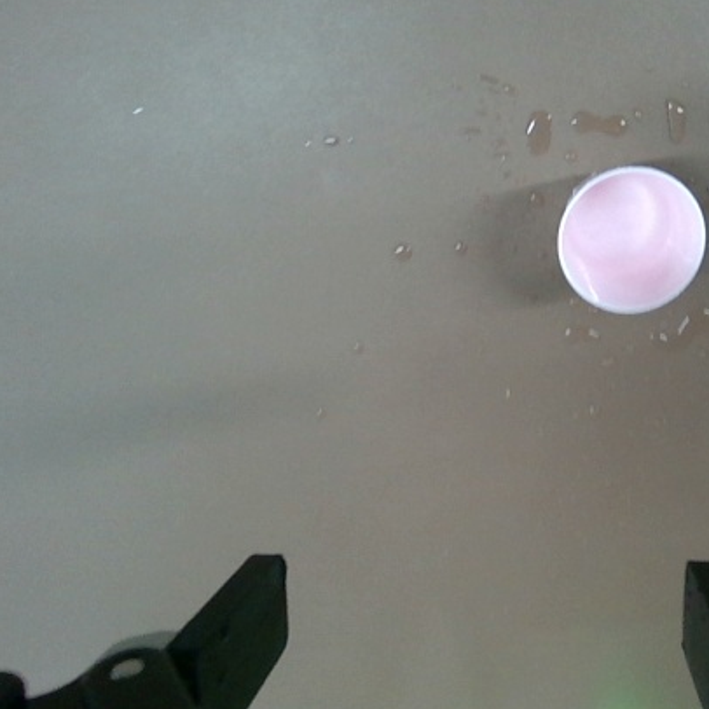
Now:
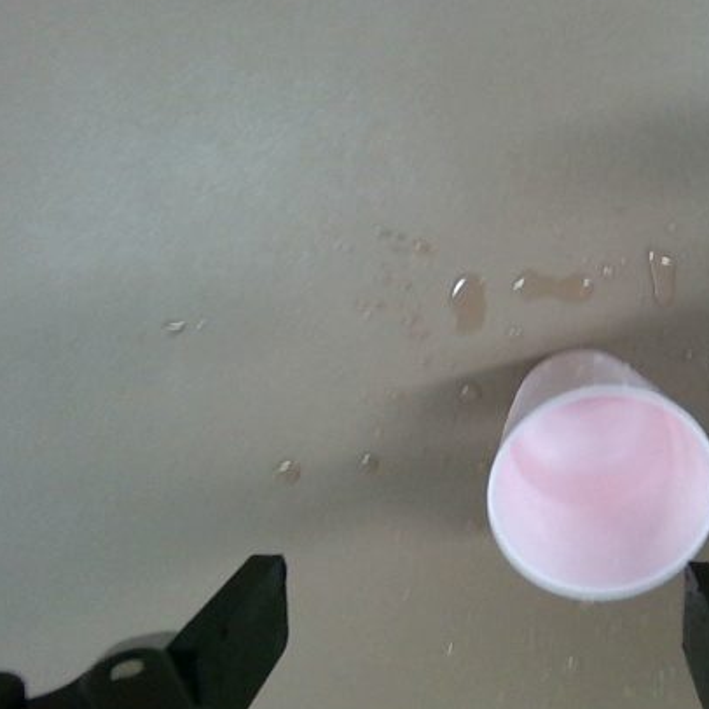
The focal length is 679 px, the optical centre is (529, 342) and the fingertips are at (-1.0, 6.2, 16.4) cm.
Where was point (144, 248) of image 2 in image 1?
[315, 81]
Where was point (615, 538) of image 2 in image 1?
[635, 287]
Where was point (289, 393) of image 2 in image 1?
[408, 194]
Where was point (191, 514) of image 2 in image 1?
[331, 281]
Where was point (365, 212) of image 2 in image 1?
[472, 61]
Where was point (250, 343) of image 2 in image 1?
[384, 154]
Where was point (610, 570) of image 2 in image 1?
[630, 300]
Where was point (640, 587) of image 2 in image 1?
[649, 307]
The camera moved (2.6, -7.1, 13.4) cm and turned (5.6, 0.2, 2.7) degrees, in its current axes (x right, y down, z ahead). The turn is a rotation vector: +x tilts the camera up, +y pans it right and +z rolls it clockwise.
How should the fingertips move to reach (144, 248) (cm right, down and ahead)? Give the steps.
In image 1: (315, 81)
Lens distortion: small
With the camera's turn undone = (315, 81) rotated by (-5.6, -0.2, -2.7) degrees = (309, 164)
Parallax in x = 309 - 144 = 165 px
Pixels from centre = 309 - 529 = -220 px
Depth = (focal length * move right - pixels from centre * move ahead) / parallax = (679 * 2.6 - (-220) * 13.4) / 165 = (1765.4 - (-2948)) / 165 = 4713.4 / 165 = 28.6 cm
Right of the camera ≈ -16.4 cm
Down from the camera ≈ -4.0 cm
Offset = (right, down, depth) - fingertips = (-16.4, -4.0, 28.6) - (-1.0, 6.2, 16.4) = (-15.4, -10.2, 12.2) cm
Between the fingers? no
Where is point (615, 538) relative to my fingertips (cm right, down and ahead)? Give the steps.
In image 1: (635, 287)
Lens distortion: small
With the camera's turn undone = (635, 287) rotated by (-5.6, -0.2, -2.7) degrees = (631, 349)
Parallax in y = 349 - 538 = -189 px
Pixels from centre = 349 - 342 = 7 px
Depth = (focal length * move down - pixels from centre * move ahead) / parallax = (679 * (-7.1) - 7 * 13.4) / (-189) = (-4820.9 - 93.8) / (-189) = -4914.7 / (-189) = 26.0 cm
Right of the camera = (x - centre x) * depth / focal length = (615 - 529) * 26.0 / 679 = 3.3 cm
Down from the camera = (y - centre y) * depth / focal length = (538 - 342) * 26.0 / 679 = 7.5 cm
Offset = (right, down, depth) - fingertips = (3.3, 7.5, 26.0) - (-1.0, 6.2, 16.4) = (4.3, 1.3, 9.6) cm
Between the fingers? no
